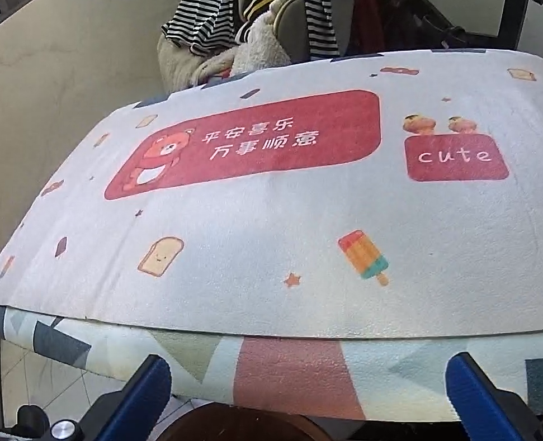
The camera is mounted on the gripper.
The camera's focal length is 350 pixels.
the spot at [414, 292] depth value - 20.5cm.
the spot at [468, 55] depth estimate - 46.4cm.
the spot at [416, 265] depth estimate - 21.8cm.
